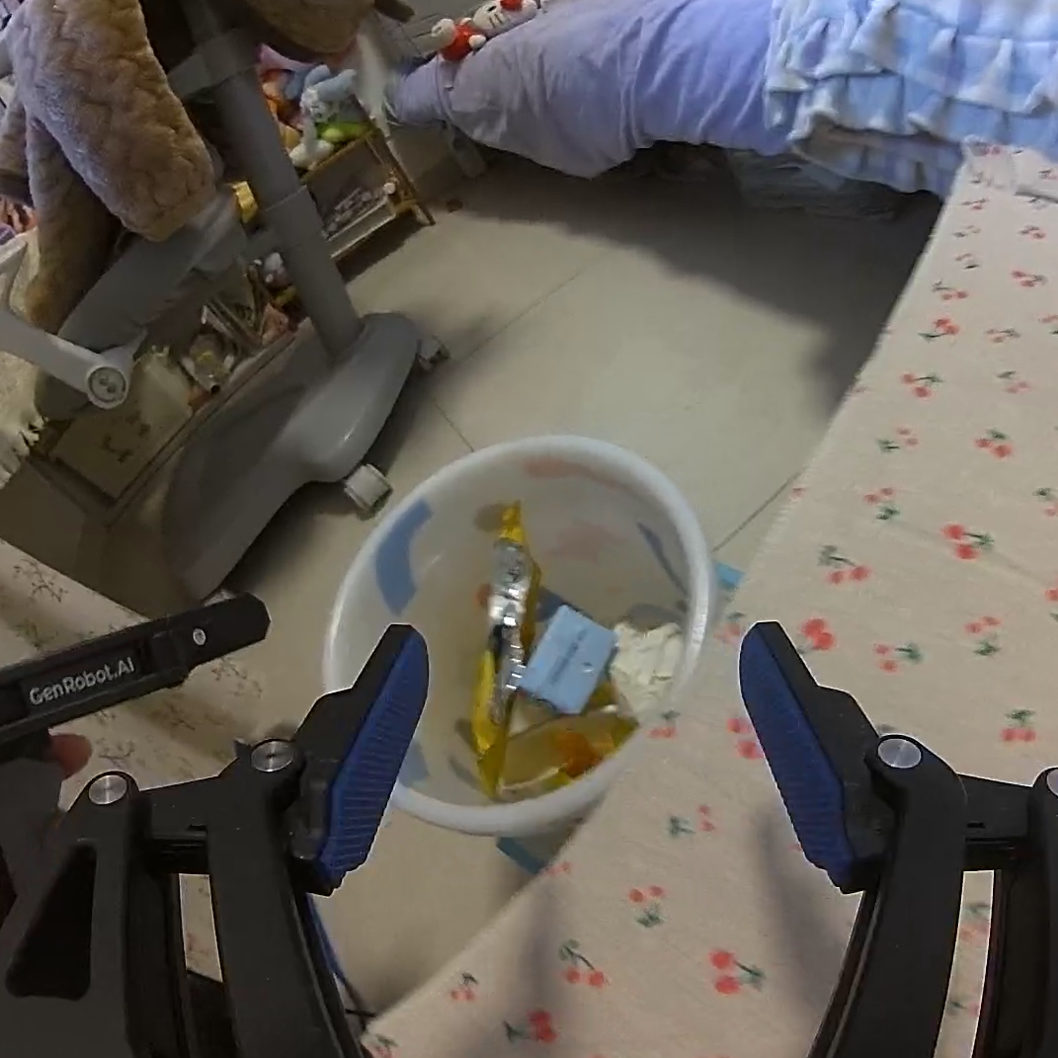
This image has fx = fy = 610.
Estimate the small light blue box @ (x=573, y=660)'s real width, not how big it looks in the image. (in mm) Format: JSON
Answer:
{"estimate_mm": 38}
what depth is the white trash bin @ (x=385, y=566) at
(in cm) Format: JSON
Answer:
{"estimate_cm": 30}
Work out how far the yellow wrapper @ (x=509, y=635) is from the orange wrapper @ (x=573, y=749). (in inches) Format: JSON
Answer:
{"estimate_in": 3}
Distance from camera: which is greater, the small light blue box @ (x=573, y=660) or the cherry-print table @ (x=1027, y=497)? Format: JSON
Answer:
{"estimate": "small light blue box"}
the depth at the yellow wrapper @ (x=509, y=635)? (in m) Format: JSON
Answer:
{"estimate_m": 0.32}
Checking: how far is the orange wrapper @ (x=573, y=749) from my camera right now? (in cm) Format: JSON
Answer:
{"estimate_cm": 29}
